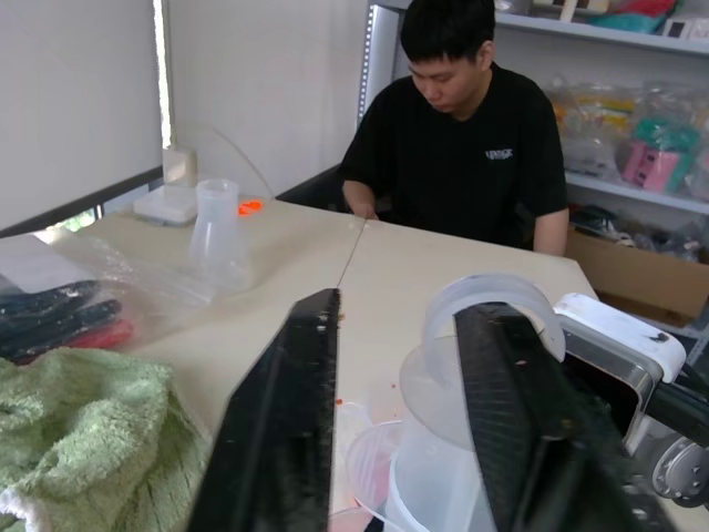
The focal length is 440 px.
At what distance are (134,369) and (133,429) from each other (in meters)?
0.091

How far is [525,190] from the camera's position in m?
1.050

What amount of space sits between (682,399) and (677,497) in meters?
0.145

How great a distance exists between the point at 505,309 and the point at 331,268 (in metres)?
0.558

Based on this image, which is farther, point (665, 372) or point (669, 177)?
point (669, 177)

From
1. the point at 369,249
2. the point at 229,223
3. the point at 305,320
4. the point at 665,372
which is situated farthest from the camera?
the point at 369,249

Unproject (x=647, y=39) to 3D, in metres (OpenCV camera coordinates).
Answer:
(0.913, -0.717, 1.331)

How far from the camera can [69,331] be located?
0.379m

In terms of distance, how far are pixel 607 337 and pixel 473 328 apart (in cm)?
9.9

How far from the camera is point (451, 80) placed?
0.871 m

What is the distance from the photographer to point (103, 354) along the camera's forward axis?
0.370 metres

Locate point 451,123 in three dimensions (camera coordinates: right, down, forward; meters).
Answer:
(0.232, -0.344, 1.019)

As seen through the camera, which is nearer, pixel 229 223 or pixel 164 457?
pixel 164 457

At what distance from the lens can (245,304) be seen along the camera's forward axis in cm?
53.0

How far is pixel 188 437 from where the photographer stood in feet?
1.102

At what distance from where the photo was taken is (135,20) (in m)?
0.898

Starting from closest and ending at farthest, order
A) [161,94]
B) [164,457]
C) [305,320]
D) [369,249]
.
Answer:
[305,320], [164,457], [369,249], [161,94]

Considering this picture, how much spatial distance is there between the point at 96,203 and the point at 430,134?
2.460 ft

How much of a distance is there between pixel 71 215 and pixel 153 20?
1.558ft

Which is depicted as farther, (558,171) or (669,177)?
(669,177)

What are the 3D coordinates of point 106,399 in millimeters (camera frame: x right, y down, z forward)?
(-180, 95, 319)

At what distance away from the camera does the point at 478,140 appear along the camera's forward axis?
1.017 metres

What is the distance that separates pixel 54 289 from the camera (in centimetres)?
37.9
